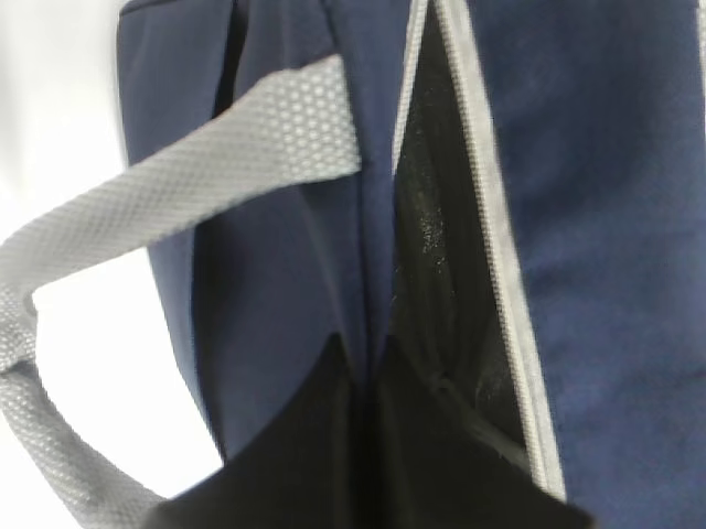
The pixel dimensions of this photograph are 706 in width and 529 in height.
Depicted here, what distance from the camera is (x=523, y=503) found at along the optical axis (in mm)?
61

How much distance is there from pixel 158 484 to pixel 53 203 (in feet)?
0.539

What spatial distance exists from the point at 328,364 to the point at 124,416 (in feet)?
0.786

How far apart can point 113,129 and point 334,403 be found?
239mm

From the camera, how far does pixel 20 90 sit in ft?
0.861

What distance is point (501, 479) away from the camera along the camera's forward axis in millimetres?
67

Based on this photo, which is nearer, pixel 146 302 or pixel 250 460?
pixel 250 460

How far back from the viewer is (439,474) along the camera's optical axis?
68 millimetres

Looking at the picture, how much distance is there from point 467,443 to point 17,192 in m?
0.268

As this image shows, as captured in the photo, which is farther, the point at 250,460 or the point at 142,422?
the point at 142,422

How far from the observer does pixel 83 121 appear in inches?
10.71

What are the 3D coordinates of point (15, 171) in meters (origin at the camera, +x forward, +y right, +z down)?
(0.266, -0.164, -0.037)

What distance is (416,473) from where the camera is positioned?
0.068 meters

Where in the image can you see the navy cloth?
(596,166)

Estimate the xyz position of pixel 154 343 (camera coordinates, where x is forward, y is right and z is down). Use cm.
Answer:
(29.6, -10.8, 5.3)

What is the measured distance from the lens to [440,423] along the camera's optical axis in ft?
0.269

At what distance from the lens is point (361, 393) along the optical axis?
0.106 meters

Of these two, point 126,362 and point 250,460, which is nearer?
point 250,460
